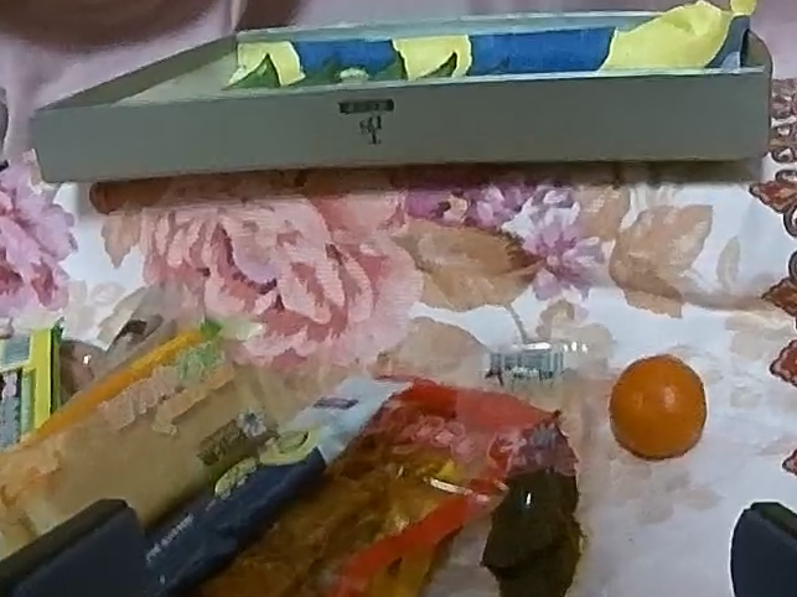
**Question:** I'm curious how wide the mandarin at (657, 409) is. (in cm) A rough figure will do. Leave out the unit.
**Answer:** 3

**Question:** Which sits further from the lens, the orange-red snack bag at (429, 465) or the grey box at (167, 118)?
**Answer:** grey box

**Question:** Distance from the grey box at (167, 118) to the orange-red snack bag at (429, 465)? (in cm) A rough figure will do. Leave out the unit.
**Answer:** 21

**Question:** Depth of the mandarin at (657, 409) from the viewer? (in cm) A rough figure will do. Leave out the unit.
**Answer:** 31

